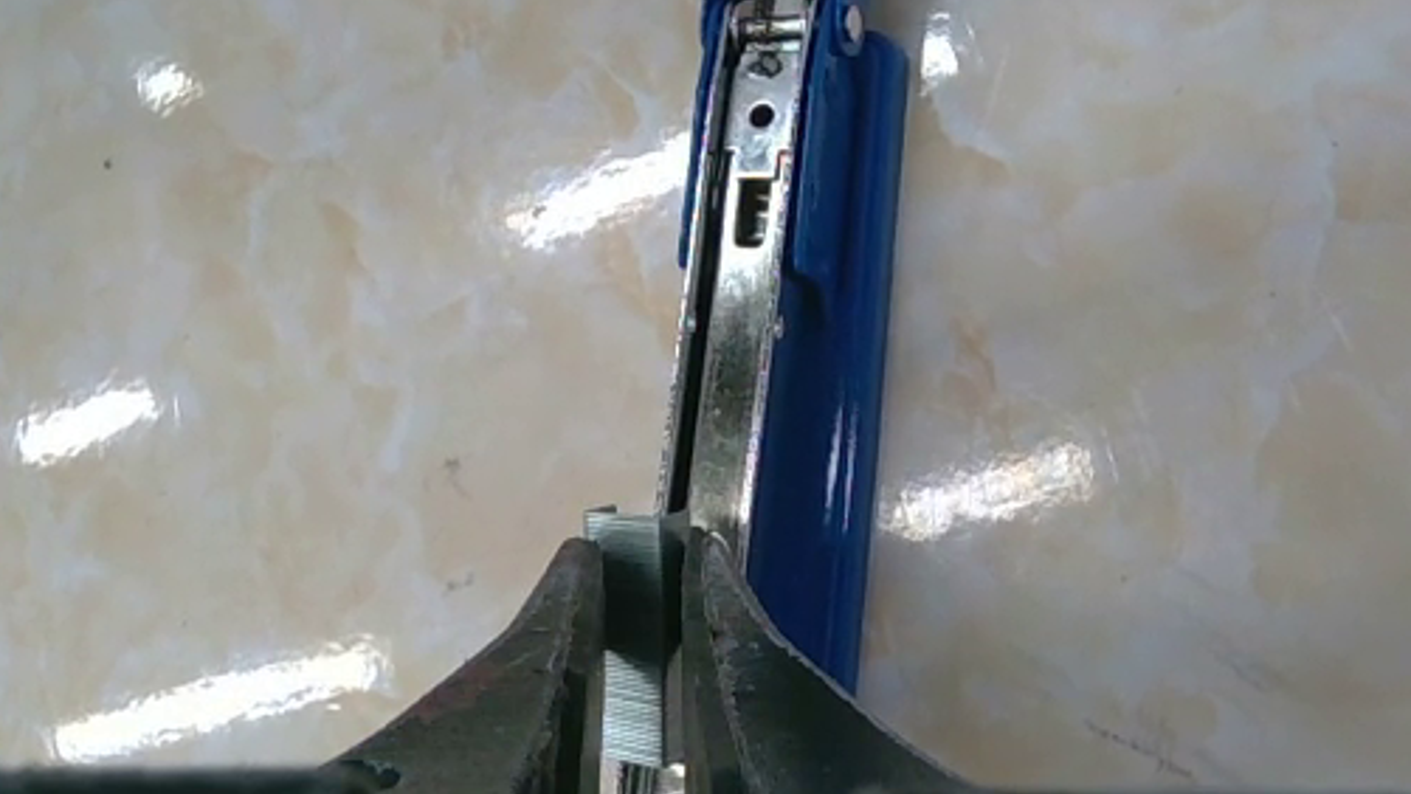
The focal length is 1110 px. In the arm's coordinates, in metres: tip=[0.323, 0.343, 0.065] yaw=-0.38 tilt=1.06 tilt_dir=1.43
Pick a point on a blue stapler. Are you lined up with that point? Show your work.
Blue stapler: pixel (770, 468)
Where the gripper would land if lowered straight down: (651, 564)
Gap right in the image ≈ 0.010 m
Gap up in the image ≈ 0.015 m
Image right, in the arm's axes = (cos(yaw), sin(yaw)) = (cos(-0.38), sin(-0.38)) = (0.929, -0.371)
Image up, in the arm's axes = (-sin(yaw), cos(yaw)) = (0.371, 0.929)
Move = gap right × image right + gap up × image up = 0.010 × (0.929, -0.371) + 0.015 × (0.371, 0.929) = (0.015, 0.010) m
Goal = tip + move = (0.323, 0.343) + (0.015, 0.010) = (0.338, 0.353) m
Distance to move = √(0.015² + 0.010²) = 0.018 m
Lined up (within 0.02 m)? 0.018 < 0.02, so yes
